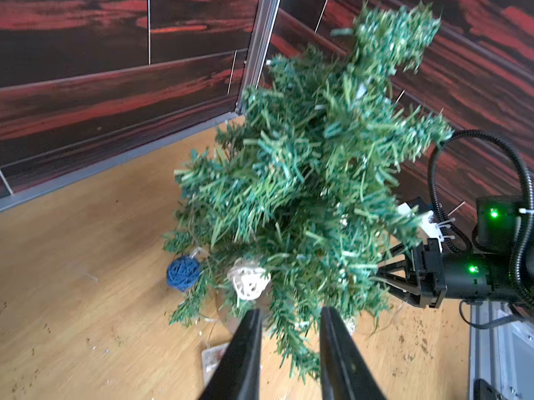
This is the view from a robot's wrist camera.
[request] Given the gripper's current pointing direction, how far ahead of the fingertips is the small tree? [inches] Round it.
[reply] 4 inches.
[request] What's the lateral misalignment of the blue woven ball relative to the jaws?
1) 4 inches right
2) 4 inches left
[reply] 2
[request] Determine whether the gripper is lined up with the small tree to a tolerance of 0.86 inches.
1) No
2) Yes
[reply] 2
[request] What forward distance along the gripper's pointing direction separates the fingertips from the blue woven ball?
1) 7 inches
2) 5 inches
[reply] 2
